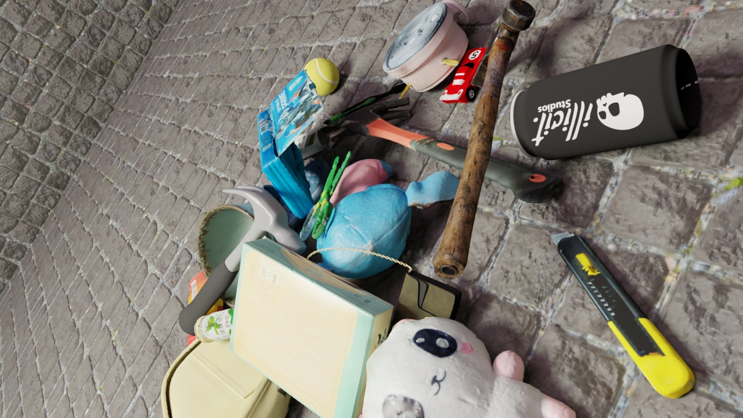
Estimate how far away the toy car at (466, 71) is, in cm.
69.3
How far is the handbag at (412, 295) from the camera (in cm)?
56.0
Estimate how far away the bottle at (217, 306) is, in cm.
87.0
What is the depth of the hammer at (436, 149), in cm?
63.5
